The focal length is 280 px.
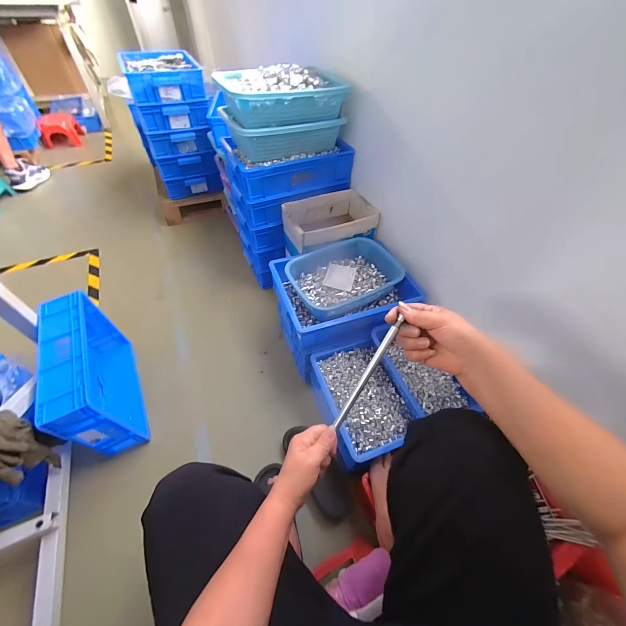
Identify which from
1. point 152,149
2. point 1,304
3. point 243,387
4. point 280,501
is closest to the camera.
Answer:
point 280,501

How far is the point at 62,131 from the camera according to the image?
2.015 metres

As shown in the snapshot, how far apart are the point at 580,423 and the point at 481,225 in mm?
616

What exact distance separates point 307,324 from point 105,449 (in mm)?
668

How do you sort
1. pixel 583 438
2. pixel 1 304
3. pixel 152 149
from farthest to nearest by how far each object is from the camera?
pixel 152 149, pixel 1 304, pixel 583 438

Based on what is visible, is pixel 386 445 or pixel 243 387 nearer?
pixel 386 445

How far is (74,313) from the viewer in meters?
0.767

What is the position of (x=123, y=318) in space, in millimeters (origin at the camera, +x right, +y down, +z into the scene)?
(-746, 20, 1113)

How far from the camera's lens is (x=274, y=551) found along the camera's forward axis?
0.344 metres

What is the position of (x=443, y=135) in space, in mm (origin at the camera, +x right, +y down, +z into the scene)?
(362, -492, 783)

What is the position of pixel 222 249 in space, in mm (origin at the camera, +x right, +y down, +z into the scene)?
(-476, -331, 1482)

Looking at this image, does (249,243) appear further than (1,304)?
Yes

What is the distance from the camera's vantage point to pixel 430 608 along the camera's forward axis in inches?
12.20

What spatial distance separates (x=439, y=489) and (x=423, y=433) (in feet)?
0.212

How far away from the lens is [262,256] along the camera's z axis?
1.138 meters

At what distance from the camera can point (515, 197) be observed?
0.660 m

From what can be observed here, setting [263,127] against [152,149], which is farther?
[152,149]

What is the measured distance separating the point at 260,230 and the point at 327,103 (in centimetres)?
46.1

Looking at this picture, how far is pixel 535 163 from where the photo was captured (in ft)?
1.951

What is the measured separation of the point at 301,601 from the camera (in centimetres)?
40.4

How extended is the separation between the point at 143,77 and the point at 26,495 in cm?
144.9

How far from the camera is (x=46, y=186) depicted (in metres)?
1.751

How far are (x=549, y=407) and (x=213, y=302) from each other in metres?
1.151
